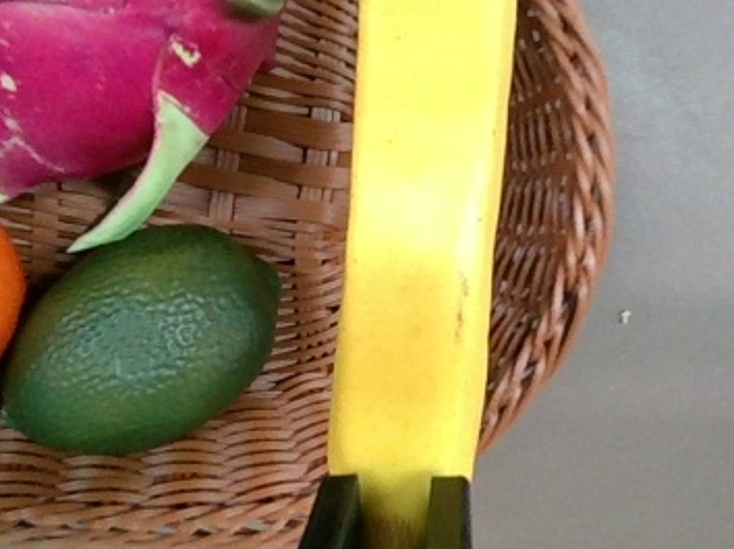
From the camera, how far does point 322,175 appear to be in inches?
11.76

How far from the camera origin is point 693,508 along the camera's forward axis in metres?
0.361

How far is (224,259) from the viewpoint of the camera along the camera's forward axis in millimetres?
256

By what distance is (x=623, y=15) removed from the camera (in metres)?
0.326

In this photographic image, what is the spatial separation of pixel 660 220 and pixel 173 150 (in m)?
0.220

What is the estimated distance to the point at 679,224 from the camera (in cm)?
34.2

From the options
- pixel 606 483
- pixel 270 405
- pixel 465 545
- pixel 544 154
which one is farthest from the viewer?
pixel 606 483

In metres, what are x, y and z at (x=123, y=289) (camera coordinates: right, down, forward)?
(-0.071, 0.004, 0.243)

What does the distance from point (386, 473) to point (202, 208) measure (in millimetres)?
169

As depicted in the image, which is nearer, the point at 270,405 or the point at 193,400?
the point at 193,400

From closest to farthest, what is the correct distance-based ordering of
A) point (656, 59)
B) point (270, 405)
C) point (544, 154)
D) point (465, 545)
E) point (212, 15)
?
point (465, 545)
point (212, 15)
point (544, 154)
point (270, 405)
point (656, 59)

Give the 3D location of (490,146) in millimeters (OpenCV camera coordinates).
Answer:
(22, -23, 141)

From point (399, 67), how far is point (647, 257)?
0.236 meters

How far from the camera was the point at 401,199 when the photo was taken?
0.143m

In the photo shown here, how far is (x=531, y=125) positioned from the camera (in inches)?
10.83

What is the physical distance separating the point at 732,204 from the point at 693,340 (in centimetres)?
6.4

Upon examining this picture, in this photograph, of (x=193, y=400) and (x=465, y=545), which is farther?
(x=193, y=400)

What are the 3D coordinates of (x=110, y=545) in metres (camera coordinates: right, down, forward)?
(-0.076, 0.081, 0.254)

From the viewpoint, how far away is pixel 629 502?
356 millimetres

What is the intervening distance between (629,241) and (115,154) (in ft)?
0.713

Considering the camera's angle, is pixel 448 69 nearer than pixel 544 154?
Yes

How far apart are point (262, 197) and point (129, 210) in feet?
0.276

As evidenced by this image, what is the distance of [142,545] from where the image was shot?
256 millimetres
